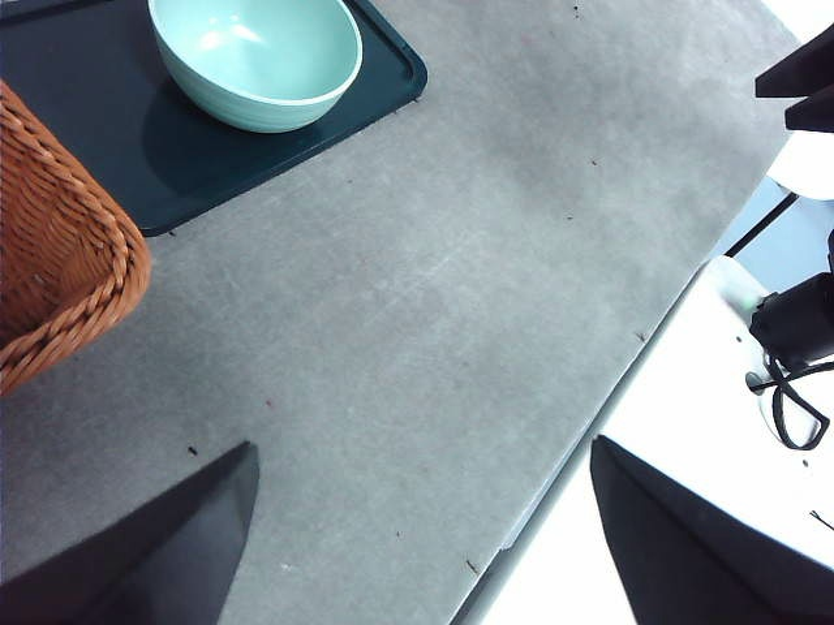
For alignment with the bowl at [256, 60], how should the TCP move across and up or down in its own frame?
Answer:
left 12 cm and up 9 cm
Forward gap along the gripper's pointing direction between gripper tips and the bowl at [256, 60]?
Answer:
33 cm
